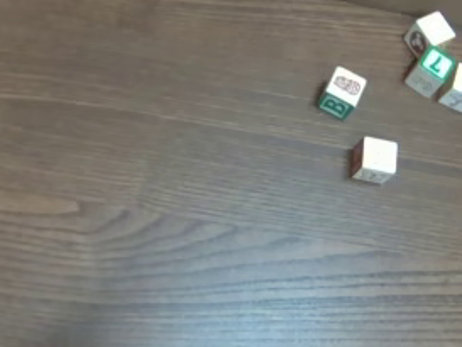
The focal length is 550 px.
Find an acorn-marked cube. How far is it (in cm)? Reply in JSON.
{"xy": [337, 102], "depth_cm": 49.2}
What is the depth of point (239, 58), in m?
0.513
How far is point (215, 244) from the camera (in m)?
0.462
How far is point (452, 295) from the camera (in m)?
0.486
